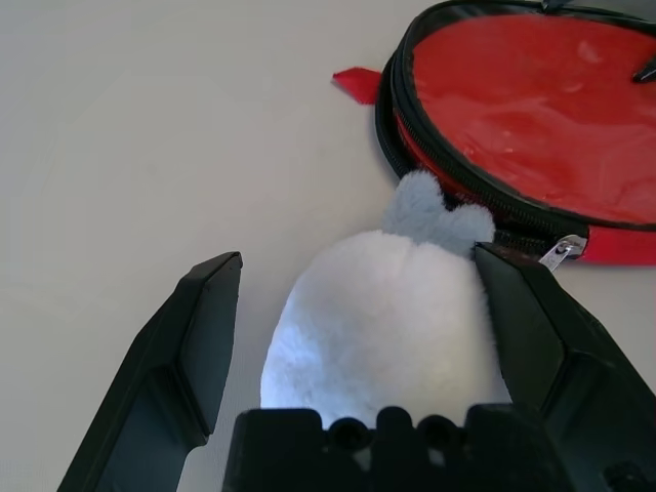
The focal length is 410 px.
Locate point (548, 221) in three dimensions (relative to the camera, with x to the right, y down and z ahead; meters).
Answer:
(0.091, -0.011, 0.166)

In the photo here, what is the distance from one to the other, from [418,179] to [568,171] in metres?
0.107

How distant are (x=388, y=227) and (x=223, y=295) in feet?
0.191

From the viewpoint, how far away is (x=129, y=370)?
0.243ft

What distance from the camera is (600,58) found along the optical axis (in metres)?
0.235

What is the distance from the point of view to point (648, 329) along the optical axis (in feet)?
0.554

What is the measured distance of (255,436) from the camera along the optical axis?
62 millimetres

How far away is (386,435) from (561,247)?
14.1 cm

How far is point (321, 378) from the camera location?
108 millimetres

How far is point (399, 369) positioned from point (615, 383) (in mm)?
46

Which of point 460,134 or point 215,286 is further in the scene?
point 460,134

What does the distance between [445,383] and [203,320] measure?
6.1 cm

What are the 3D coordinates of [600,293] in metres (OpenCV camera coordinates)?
(0.119, 0.020, 0.176)

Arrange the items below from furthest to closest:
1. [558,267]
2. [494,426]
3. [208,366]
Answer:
[558,267] > [208,366] > [494,426]

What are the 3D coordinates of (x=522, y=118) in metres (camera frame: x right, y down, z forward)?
(0.103, -0.069, 0.213)

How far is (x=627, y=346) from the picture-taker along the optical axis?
0.545ft

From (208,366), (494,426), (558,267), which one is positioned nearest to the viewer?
(494,426)

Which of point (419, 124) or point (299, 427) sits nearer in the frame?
point (299, 427)

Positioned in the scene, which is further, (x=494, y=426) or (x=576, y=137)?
(x=576, y=137)

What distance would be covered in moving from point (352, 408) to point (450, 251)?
5.6cm

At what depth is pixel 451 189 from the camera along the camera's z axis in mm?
187

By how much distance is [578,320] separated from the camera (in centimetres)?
8.0

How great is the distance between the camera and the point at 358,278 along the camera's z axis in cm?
11.6
